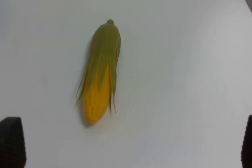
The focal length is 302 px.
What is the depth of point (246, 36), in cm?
54.6
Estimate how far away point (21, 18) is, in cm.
58.6
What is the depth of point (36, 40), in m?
0.549
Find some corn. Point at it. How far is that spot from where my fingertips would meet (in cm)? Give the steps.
Where the fingertips would meet: at (135, 138), depth ~ 12.0 cm
Corn: at (101, 74), depth ~ 44.4 cm
Ahead = object depth - fingertip depth = 44.4 - 12.0 = 32.4 cm
Right of the fingertips ~ -4.4 cm
Down from the fingertips ~ -1.2 cm
Distance = sqrt(ahead**2 + right**2 + down**2) = sqrt(32.4**2 + (-4.4)**2 + (-1.2)**2) = 32.7 cm
